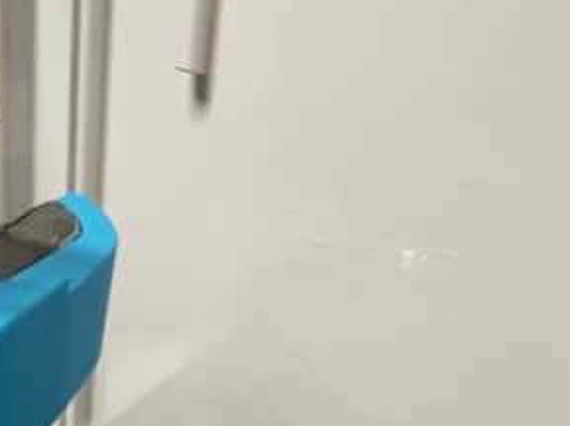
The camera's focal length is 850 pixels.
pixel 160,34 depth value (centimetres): 24.1
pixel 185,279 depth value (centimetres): 24.7
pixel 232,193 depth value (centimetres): 22.6
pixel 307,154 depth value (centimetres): 20.4
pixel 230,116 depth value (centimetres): 22.3
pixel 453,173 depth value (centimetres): 17.5
